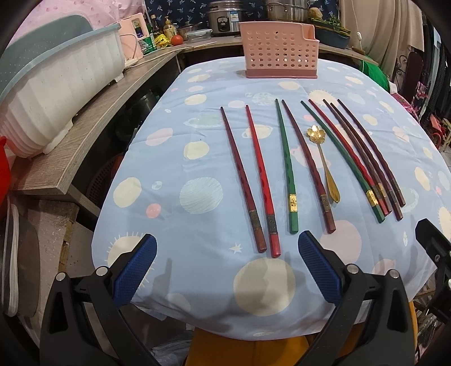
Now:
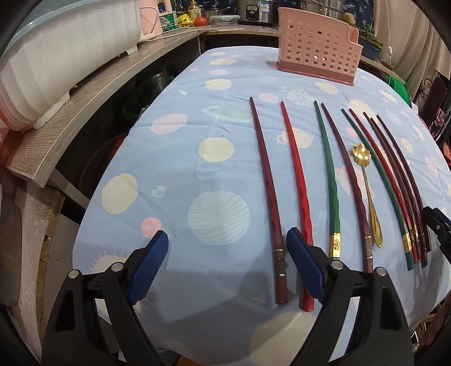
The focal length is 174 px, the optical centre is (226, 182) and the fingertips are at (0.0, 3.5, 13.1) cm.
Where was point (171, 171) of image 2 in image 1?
[164, 170]
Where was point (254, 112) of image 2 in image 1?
[225, 117]
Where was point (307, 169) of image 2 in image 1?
[266, 152]
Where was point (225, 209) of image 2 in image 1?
[205, 188]
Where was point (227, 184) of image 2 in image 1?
[205, 172]
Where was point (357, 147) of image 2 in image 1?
[311, 129]
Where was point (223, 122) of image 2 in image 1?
[200, 129]
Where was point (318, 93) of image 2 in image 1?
[280, 91]
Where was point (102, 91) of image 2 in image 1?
[103, 117]
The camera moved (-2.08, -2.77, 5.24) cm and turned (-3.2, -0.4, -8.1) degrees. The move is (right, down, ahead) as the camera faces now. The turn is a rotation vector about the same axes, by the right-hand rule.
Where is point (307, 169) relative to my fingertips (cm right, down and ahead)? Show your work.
Same point in image 1: (266, 152)
Lens distortion: too large to triangulate
Depth by eye ≈ 15.2 cm
Right of the camera ≈ 7.7 cm
Down from the camera ≈ -1.3 cm
Offset = (right, down, depth) − fingertips = (7.7, -1.3, 15.2) − (0.0, 3.5, 13.1) = (7.7, -4.8, 2.1) cm
Between the fingers? no
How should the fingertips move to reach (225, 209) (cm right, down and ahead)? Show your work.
Same point in image 1: (205, 188)
Lens distortion: small
With the camera's turn undone = (205, 188) rotated by (3.2, 0.4, 8.1) degrees = (206, 175)
Shift in y = 175 − 209 = -34 px
Pixels from centre = 175 − 182 = -7 px
Depth = (focal length × move down − pixels from centre × move ahead) ÷ shift = (174 × (-2.77) − (-7) × 5.24) ÷ (-34) = (-481.98 − (-36.68)) ÷ (-34) = -445.3 ÷ (-34) = 13.1 cm
Right of the camera = (x − centre x) × depth ÷ focal length = (225 − 226) × 13.1 ÷ 174 = -0.1 cm
Down from the camera = (y − centre y) × depth ÷ focal length = (209 − 182) × 13.1 ÷ 174 = 2.0 cm
Offset = (right, down, depth) − fingertips = (-0.1, 2.0, 13.1) − (0.0, 3.5, 13.1) = (-0.1, -1.5, 0.0) cm
Between the fingers? maybe
